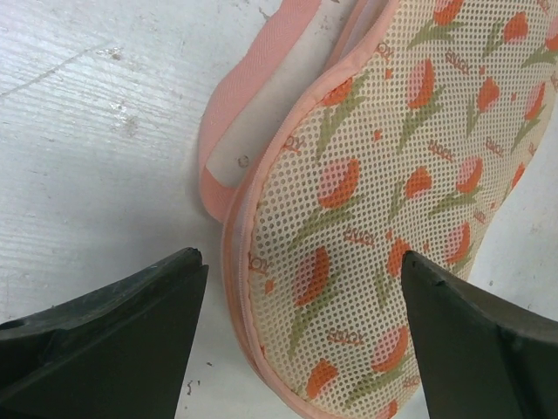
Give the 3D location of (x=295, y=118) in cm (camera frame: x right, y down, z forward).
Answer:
(0.7, -4.0, 16.5)

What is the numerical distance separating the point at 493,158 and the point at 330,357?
171 millimetres

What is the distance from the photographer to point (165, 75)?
0.188 metres

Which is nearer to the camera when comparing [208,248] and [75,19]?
[75,19]

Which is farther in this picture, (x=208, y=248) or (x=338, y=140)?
(x=208, y=248)

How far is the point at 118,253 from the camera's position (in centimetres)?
19.0

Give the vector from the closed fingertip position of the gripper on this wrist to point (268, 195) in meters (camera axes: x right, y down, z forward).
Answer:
(-0.013, -0.024, 0.009)

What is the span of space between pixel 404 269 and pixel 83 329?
0.344 feet

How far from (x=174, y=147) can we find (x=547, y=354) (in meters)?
0.178

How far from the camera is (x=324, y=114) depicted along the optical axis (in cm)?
17.1

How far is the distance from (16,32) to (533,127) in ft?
1.012

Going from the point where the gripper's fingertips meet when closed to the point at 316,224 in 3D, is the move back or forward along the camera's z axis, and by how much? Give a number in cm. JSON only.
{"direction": "forward", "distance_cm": 2.5}

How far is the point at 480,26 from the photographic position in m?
0.212

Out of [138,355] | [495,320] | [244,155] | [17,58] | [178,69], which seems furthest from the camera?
[244,155]

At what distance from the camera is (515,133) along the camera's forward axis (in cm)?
25.0

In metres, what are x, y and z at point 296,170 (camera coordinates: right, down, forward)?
(0.008, -0.017, 0.164)

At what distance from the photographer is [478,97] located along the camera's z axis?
22.4 centimetres

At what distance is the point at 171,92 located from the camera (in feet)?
0.625

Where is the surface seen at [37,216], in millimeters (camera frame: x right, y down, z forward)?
(-105, 3, 175)

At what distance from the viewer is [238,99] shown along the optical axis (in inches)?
8.06

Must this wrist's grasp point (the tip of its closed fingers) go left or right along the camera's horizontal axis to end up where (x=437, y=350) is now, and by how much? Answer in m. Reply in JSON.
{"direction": "right", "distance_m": 0.035}

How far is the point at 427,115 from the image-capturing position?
20.6 cm

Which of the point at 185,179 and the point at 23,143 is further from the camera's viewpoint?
the point at 185,179

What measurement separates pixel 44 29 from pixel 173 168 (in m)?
0.077

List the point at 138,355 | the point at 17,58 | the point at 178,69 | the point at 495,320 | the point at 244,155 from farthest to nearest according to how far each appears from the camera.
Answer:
the point at 244,155 > the point at 178,69 > the point at 17,58 > the point at 138,355 > the point at 495,320

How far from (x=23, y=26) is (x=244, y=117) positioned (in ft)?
0.327

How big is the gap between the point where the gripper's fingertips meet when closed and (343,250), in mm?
46
